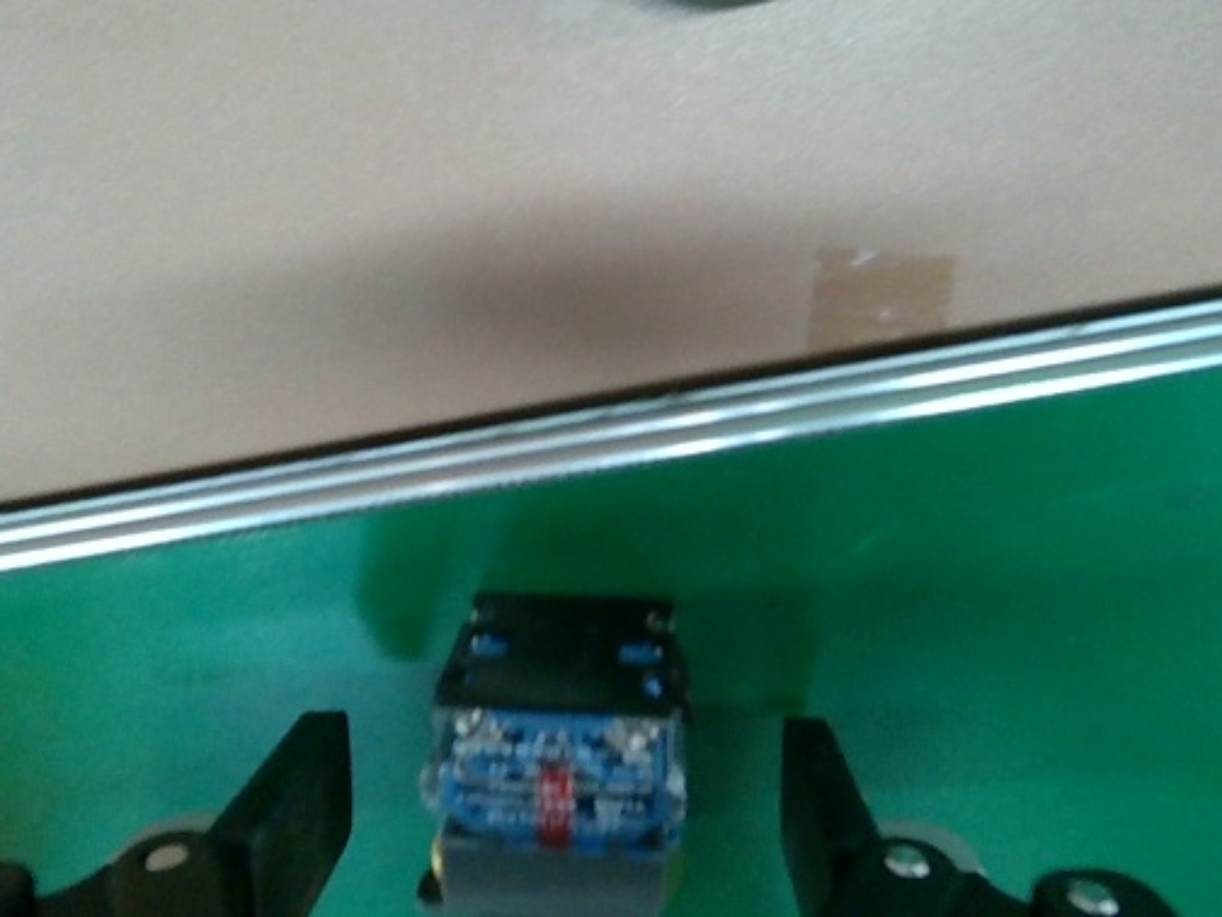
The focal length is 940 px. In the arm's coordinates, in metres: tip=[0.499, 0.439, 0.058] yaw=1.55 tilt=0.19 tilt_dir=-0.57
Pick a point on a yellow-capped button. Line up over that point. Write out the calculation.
Yellow-capped button: pixel (558, 762)
Where the gripper would land: (572, 758)
Error right in the image ≈ 0.004 m
Error up in the image ≈ 0.026 m
Image right, in the arm's axes = (cos(yaw), sin(yaw)) = (cos(1.55), sin(1.55)) = (0.021, 1.000)
Image up, in the arm's axes = (-sin(yaw), cos(yaw)) = (-1.000, 0.021)
Move = error right × image right + error up × image up = 0.004 × (0.021, 1.000) + 0.026 × (-1.000, 0.021) = (-0.026, 0.005) m
Goal = tip + move = (0.499, 0.439) + (-0.026, 0.005) = (0.473, 0.444) m
Distance to move = √((-0.026)² + 0.005²) = 0.026 m
Lined up before moving (within 0.02 m)? 0.026 ≥ 0.02, so no
